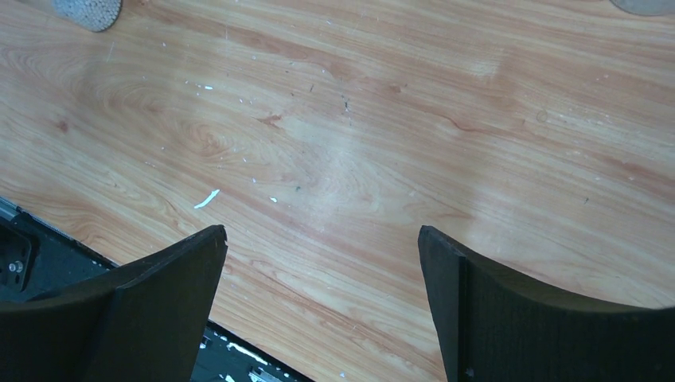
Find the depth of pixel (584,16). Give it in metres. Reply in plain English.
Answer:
Pixel (584,16) sits about 0.233 meters away.
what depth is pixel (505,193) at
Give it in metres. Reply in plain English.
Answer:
Approximately 0.252 meters.
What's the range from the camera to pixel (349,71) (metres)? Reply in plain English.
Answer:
0.284 meters, roughly.
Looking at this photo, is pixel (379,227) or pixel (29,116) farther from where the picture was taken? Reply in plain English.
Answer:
It would be pixel (29,116).
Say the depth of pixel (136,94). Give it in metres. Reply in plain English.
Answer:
Depth: 0.351 meters.
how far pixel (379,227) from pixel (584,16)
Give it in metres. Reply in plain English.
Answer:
It comes to 0.208 meters.
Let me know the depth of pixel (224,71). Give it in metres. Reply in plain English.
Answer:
The camera is 0.320 meters from pixel (224,71).
